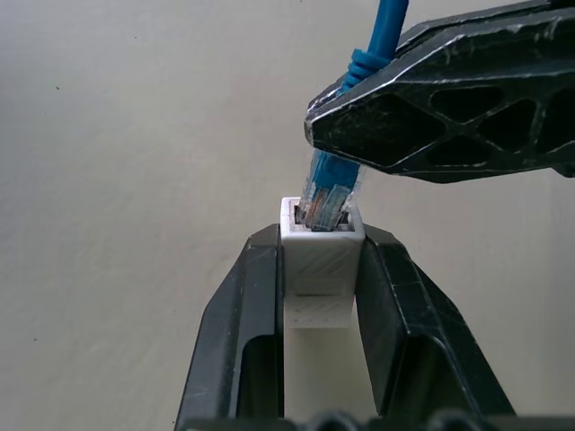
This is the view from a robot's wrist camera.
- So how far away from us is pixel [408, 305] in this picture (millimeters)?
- Its depth is about 63 mm.
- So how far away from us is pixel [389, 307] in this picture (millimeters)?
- Its depth is about 65 mm.
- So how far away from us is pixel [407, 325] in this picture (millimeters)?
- Its depth is about 60 mm.
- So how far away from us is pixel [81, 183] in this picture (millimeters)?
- Its depth is about 117 mm.
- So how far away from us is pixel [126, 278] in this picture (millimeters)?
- Its depth is about 106 mm.
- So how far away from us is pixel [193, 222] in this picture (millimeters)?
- Its depth is about 121 mm.
